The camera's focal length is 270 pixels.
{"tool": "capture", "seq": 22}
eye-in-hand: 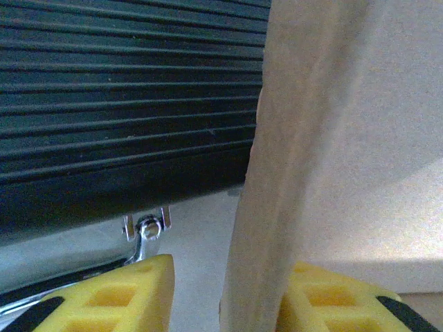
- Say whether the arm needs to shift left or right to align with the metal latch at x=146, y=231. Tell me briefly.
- Left!
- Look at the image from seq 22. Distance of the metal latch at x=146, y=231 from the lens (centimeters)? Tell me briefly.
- 11.2 cm or so.
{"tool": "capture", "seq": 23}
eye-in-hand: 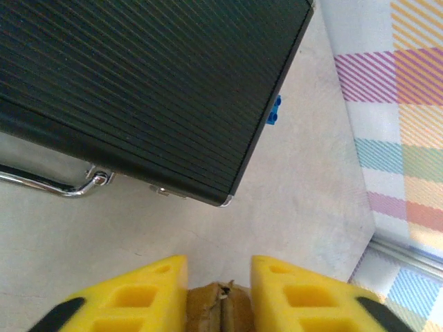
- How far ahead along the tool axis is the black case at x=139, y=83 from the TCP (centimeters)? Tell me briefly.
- 9.3 cm forward.
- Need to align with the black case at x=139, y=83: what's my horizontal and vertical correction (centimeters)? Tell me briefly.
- The offset is 4.6 cm to the left and 4.7 cm up.
